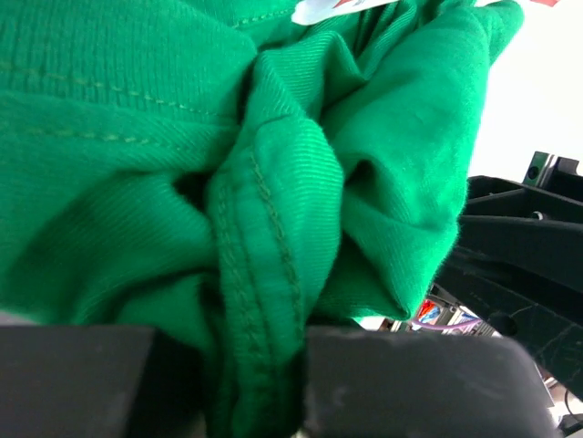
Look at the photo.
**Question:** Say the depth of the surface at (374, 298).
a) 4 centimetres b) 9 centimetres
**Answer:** b

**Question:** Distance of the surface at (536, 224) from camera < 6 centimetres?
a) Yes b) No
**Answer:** b

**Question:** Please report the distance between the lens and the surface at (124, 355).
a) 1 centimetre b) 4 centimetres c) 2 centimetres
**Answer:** b

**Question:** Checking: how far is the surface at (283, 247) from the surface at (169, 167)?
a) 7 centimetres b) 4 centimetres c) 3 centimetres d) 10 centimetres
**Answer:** c

